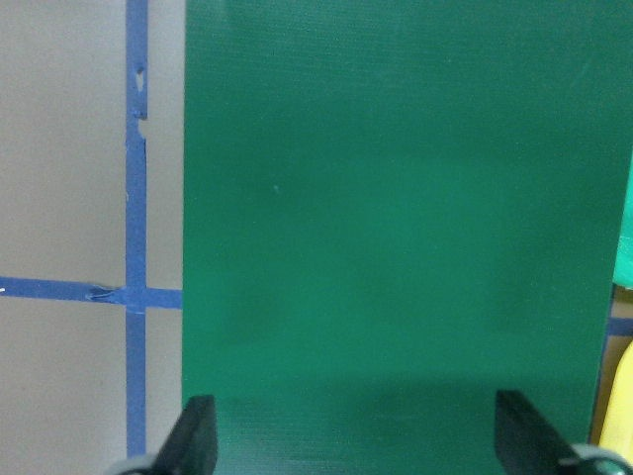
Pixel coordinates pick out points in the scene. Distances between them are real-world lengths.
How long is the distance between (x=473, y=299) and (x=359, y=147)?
65 millimetres

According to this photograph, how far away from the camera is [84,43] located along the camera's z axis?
0.21 m

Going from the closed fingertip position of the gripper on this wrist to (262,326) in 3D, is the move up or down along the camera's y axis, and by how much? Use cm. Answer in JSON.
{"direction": "up", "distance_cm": 2.7}

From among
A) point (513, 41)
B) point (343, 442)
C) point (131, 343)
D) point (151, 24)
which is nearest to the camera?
point (513, 41)

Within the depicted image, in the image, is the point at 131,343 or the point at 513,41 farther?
the point at 131,343

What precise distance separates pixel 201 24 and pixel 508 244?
0.12 metres

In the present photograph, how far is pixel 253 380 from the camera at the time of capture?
163 millimetres

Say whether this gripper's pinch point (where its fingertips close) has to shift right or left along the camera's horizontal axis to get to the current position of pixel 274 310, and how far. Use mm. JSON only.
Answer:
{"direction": "left", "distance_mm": 27}

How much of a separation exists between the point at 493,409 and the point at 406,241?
2.75 inches

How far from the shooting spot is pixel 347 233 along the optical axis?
15.5 centimetres

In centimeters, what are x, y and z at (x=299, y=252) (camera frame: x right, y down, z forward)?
(-0.7, 0.5, 15.6)

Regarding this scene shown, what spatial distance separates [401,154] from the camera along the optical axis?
151 mm

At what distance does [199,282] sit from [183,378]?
0.04 meters

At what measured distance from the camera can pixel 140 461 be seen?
24.3cm

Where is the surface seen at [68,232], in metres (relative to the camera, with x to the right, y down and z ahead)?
(-0.122, -0.003, 0.225)

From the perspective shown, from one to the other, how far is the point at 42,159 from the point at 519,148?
21.0 centimetres

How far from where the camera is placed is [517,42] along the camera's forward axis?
14.6cm

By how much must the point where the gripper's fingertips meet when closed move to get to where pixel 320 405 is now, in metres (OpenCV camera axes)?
(-0.011, 0.003, 0.005)

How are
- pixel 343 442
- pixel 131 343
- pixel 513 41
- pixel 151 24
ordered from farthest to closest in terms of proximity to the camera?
pixel 131 343 → pixel 151 24 → pixel 343 442 → pixel 513 41

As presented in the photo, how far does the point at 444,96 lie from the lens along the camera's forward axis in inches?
5.85

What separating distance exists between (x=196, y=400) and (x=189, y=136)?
0.08 meters

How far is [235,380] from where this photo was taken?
163 mm

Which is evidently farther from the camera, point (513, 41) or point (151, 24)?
point (151, 24)

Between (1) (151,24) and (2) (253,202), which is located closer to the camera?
(2) (253,202)

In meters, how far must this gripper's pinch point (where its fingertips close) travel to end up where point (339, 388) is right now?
0.007

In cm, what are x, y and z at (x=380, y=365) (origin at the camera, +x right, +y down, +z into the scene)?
(2.2, 4.5, 16.3)

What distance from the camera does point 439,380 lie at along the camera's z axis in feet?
0.54
